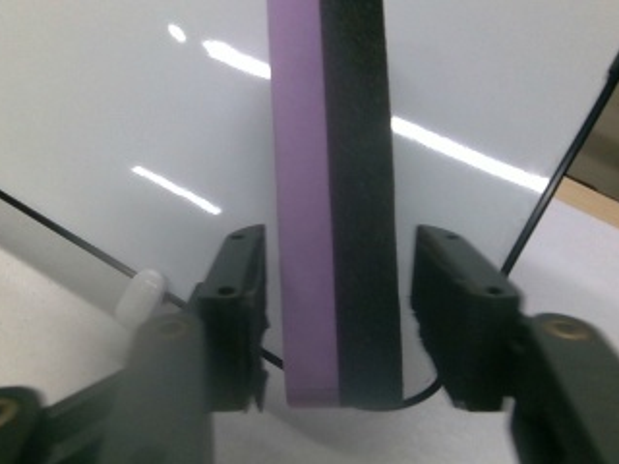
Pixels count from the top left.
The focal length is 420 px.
(1) Tell me which of the surface at (45, 296) and the surface at (310, 215) sits nearer to the lens.
Solution: surface at (310, 215)
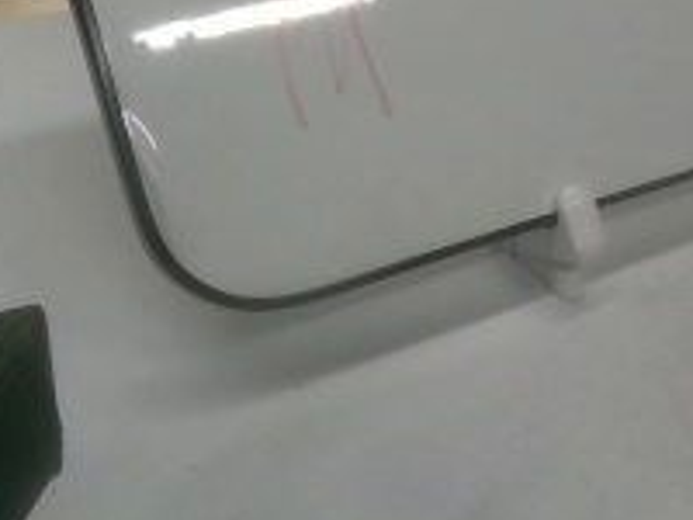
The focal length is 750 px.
(2) Tell me which of the surface at (469, 261) and the surface at (64, 109) sits nearer to the lens.
Solution: surface at (469, 261)
